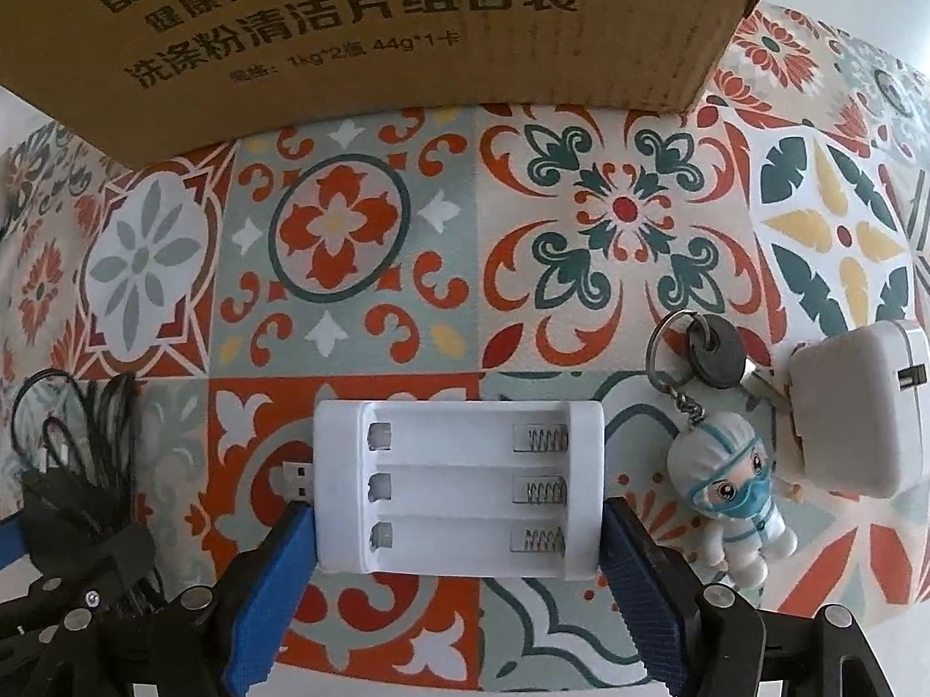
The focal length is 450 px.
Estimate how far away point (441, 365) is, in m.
0.128
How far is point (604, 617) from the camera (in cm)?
11.7
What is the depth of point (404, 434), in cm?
11.6
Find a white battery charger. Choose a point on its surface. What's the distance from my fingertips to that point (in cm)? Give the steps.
Where the fingertips would meet: at (458, 511), depth ≈ 12.9 cm
White battery charger: at (456, 488), depth ≈ 11.4 cm
Forward = object depth - fingertip depth = 11.4 - 12.9 = -1.5 cm
Right of the fingertips ≈ -0.1 cm
Down from the fingertips ≈ -1.1 cm
Distance = √(forward² + right² + down²) = √((-1.5)² + (-0.1)² + (-1.1)²) = 1.9 cm
